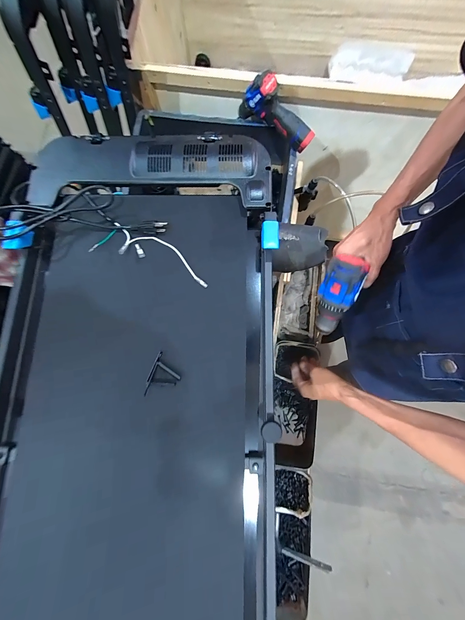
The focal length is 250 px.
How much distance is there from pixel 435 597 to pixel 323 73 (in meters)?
2.326

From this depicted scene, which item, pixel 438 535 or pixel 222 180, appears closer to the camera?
pixel 222 180

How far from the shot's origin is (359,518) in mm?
1153

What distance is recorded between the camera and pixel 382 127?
2.469 feet

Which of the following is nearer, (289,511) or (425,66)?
(289,511)

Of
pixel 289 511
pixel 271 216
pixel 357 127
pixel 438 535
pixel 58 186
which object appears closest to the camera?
pixel 271 216

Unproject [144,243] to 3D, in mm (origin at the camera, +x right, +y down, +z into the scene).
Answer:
(-170, -129, 483)

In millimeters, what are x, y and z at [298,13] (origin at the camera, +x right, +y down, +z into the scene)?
(255, -1144, 964)

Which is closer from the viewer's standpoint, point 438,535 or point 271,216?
point 271,216

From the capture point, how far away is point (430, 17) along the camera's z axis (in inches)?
36.74

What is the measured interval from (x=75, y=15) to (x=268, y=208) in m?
0.591

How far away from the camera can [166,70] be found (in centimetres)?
65.5

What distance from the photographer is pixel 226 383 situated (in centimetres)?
55.9

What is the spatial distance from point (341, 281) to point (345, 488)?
4.023 feet

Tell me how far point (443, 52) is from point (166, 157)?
135.9cm

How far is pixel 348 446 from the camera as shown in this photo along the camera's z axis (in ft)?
4.158

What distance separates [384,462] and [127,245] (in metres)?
1.493

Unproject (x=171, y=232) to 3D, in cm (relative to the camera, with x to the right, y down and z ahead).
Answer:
(-11.9, -15.2, 48.9)

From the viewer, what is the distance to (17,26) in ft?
1.640

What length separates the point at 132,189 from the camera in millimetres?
507

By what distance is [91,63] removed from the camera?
587mm

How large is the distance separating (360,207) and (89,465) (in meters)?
1.173

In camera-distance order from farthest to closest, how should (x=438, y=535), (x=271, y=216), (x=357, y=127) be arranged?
1. (x=438, y=535)
2. (x=357, y=127)
3. (x=271, y=216)
